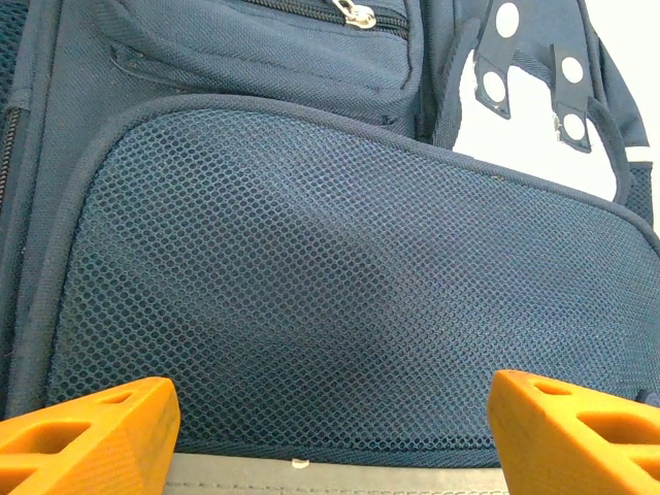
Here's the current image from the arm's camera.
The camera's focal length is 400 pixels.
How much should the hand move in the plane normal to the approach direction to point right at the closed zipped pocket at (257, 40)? 26 millimeters to the left, 75 millimeters up
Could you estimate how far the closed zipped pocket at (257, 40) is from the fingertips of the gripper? 121 millimeters
